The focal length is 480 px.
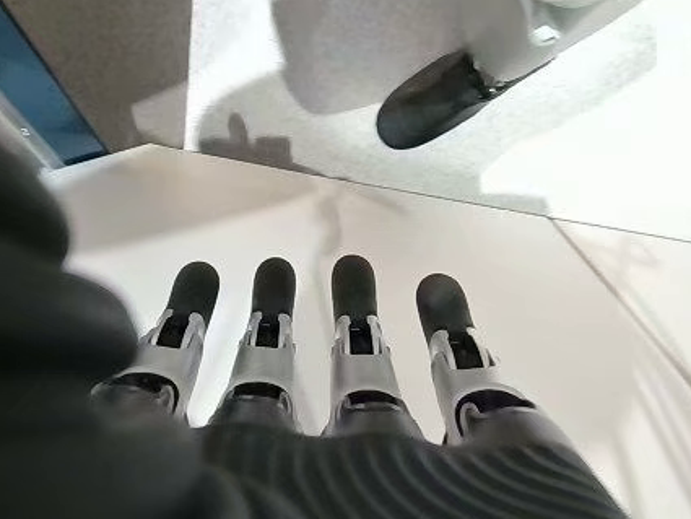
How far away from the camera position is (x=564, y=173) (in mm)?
518

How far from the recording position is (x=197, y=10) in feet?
1.60

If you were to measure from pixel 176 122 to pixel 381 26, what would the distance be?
238mm

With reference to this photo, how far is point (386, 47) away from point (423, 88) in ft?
0.19

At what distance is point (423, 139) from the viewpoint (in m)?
0.50

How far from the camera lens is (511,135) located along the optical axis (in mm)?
510

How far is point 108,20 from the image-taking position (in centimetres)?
49.1

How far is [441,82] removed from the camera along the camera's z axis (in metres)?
0.48

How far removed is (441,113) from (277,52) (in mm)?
176

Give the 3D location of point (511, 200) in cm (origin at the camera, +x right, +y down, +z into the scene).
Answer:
(16.8, -5.9, 53.1)

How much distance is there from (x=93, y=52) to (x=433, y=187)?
0.40 meters

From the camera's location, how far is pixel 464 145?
51.5cm

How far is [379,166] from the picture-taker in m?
0.53

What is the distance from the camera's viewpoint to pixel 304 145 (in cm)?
53.4

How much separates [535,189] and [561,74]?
0.351 ft

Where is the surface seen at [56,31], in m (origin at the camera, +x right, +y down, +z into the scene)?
(-0.312, -0.247, 0.497)

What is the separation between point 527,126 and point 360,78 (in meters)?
0.17

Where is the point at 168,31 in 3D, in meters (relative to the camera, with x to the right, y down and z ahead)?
(-0.185, -0.237, 0.494)
